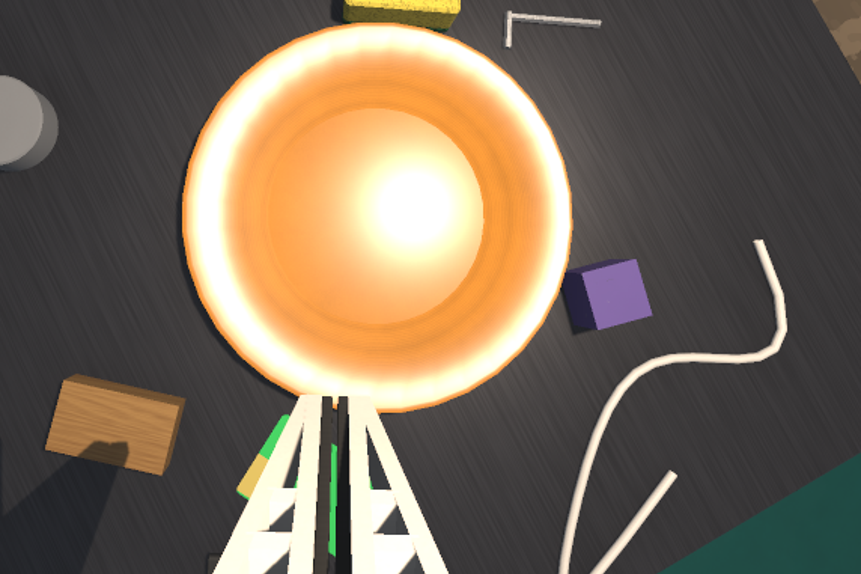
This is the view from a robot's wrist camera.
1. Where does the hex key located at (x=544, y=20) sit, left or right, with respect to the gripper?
From what I can see, right.
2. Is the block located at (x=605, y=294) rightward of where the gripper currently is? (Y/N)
Y
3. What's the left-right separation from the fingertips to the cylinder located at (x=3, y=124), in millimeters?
I'd say 195 millimeters left.
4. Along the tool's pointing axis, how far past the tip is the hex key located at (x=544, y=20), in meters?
It's 0.342 meters.
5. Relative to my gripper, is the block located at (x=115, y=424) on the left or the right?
I'd say left.
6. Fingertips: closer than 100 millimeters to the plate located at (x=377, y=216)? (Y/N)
N
